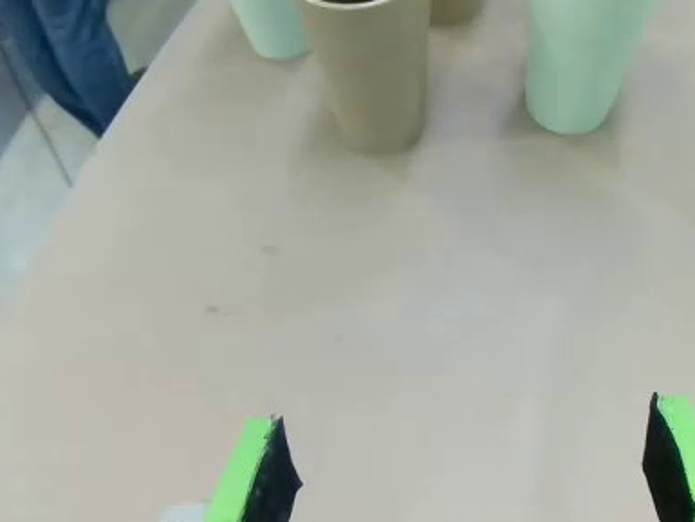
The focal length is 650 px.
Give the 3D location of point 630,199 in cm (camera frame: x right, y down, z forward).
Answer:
(22.9, -4.9, 49.5)

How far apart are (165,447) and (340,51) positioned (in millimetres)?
283

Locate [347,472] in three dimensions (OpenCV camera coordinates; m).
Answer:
(-0.001, 0.134, 0.401)

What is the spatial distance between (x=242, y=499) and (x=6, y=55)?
6.918 ft

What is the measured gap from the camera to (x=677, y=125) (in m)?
0.532

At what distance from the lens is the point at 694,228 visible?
1.584 feet

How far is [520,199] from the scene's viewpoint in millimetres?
496

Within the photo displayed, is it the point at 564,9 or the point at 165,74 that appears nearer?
the point at 564,9

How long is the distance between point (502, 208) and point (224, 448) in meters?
0.270

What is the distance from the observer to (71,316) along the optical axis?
45.3cm

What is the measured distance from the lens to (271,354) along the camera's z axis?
43.9 centimetres

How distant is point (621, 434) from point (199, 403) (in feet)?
0.934

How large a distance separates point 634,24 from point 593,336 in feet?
0.725

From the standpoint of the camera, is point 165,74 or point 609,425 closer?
point 609,425

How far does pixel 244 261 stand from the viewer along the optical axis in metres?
0.474

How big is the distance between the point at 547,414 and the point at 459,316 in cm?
9.1

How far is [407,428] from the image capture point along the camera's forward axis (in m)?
0.414

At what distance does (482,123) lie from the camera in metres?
0.532

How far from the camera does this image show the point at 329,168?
51.1 centimetres

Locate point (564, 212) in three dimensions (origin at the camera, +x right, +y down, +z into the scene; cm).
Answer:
(16.8, -3.7, 49.0)
